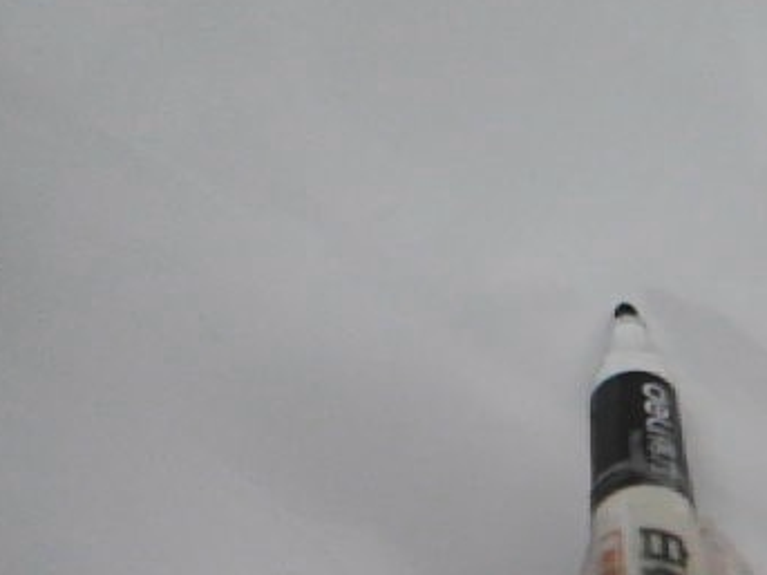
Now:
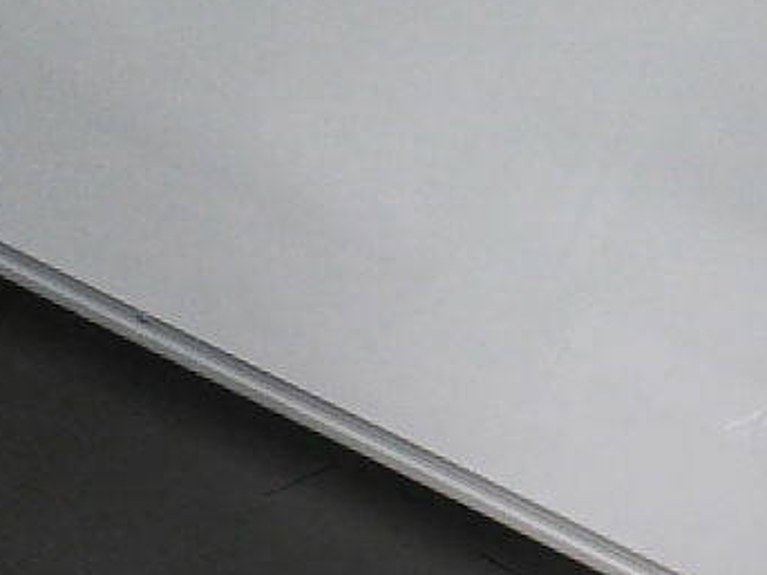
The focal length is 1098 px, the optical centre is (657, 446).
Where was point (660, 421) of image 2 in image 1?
out of view
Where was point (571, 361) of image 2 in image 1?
out of view
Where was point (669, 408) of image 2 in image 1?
out of view
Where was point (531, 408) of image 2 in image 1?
out of view
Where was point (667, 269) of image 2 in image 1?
out of view
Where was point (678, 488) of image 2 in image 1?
out of view
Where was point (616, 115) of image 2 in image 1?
out of view
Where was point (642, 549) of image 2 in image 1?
out of view
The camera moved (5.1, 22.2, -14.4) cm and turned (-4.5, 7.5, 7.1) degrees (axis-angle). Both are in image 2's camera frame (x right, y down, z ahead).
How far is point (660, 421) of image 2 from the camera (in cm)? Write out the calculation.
Match in image 1: out of view, so can't triangulate
Depth ≈ 45.1 cm
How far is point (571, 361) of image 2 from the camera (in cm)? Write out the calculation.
Match in image 1: out of view, so can't triangulate
Depth ≈ 45.2 cm
